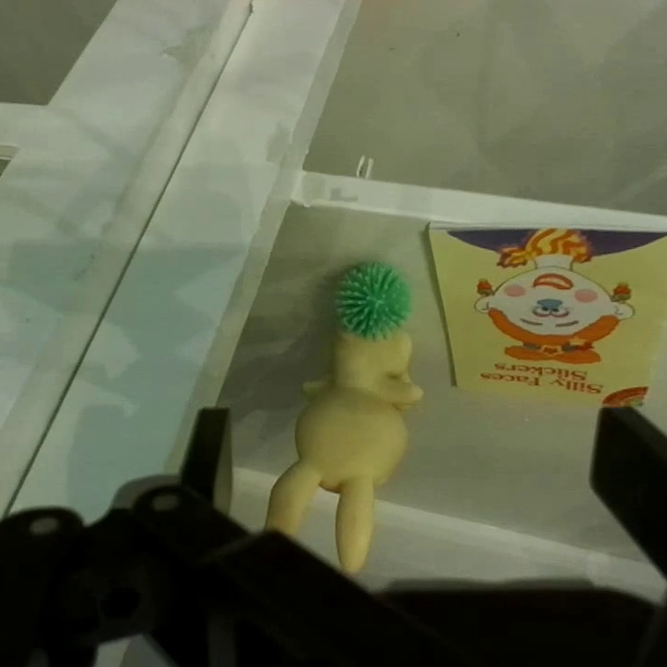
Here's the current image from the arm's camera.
To put the sticker book at (554, 311) where the green toy at (373, 299) is, should it go right or left in the photo? Answer: left
The gripper's maximum opening is 2 in. Is the green toy at (373, 299) too wide to go between the fingers? (Y/N) Answer: N
